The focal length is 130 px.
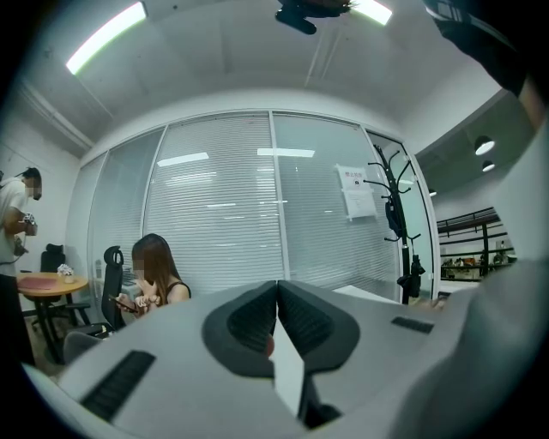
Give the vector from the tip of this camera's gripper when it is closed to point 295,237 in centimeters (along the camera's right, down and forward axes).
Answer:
(12.4, 7.5, 75.0)

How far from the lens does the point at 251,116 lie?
1.030 metres

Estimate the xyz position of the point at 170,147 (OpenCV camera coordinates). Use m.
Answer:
(-0.951, -0.635, 0.888)

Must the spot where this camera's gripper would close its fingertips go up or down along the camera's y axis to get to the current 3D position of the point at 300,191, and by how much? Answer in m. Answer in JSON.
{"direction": "up", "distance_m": 0.248}

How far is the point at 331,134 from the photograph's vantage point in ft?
3.529

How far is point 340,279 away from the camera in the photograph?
0.835m

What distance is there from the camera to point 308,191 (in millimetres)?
929

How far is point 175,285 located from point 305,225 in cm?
87.1

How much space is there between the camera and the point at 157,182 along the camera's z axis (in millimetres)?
817

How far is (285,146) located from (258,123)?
35.0 cm

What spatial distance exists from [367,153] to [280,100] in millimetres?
1070

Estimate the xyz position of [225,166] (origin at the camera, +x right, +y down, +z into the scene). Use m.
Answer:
(-0.382, -0.388, 0.899)

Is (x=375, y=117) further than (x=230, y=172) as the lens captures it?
Yes

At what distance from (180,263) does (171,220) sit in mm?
312

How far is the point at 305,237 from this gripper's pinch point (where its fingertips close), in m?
0.786

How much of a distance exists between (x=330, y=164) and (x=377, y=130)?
107.7cm

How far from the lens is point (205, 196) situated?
0.841 m

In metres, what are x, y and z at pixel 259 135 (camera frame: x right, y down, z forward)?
(-0.140, -0.711, 0.988)

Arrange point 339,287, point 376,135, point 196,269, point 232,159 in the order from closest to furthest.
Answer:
point 196,269 < point 339,287 < point 232,159 < point 376,135

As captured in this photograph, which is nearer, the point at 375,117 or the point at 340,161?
the point at 340,161

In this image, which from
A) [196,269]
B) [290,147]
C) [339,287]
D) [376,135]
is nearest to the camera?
[196,269]

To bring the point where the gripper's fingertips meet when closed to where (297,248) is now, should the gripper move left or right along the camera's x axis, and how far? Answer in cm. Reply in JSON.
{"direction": "right", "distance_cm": 13.5}

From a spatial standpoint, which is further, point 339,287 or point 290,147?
point 290,147

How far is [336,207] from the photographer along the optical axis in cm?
92.8

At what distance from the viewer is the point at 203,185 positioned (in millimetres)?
854

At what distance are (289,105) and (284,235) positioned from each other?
132.6cm

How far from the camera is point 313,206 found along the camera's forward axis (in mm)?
913
